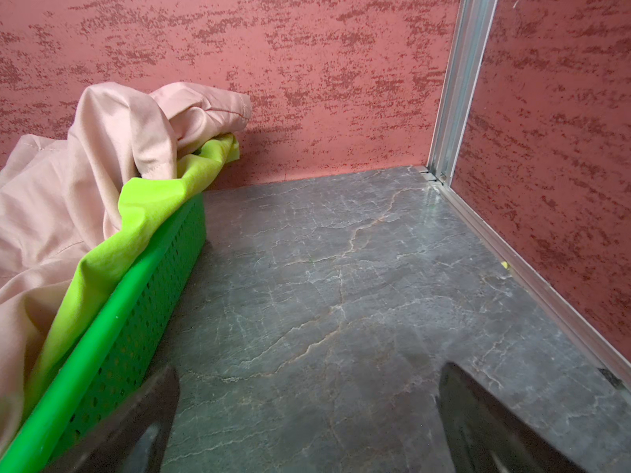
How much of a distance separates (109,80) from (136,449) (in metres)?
0.45

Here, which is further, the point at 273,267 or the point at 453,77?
the point at 453,77

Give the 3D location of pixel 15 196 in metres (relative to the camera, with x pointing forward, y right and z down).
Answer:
(0.230, -0.275, -0.034)

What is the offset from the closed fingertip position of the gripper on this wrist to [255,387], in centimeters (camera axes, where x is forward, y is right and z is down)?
(10.8, -4.1, 5.9)

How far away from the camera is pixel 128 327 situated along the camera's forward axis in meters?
0.17

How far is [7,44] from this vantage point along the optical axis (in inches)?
12.43

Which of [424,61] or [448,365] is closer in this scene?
[448,365]

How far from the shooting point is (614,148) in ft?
0.80

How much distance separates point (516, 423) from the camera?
70 millimetres

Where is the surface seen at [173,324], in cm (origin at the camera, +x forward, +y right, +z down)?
(24.8, -13.4, 7.8)

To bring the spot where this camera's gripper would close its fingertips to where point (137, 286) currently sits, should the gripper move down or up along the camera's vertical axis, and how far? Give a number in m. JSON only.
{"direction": "up", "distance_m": 0.019}

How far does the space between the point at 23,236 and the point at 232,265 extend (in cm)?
18.5

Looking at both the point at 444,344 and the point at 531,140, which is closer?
the point at 444,344

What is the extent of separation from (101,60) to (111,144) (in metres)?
0.26

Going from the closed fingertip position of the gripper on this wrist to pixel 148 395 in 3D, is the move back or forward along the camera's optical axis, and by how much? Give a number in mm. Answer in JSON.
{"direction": "back", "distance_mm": 18}

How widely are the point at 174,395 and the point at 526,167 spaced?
409mm

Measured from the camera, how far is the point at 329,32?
1.177 feet

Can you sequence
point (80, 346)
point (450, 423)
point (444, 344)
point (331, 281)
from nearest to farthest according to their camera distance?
1. point (450, 423)
2. point (80, 346)
3. point (444, 344)
4. point (331, 281)

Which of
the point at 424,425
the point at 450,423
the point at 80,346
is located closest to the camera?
the point at 450,423

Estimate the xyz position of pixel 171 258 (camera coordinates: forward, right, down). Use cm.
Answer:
(22.6, -12.5, 1.8)

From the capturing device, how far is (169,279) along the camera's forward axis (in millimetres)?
227

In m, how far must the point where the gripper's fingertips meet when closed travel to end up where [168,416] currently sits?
0.04

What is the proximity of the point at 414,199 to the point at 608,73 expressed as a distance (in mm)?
201

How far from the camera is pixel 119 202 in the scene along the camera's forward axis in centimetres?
16.6

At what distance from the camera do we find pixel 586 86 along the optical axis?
0.846 feet

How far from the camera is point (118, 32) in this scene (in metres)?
0.32

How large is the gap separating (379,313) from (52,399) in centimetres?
21.8
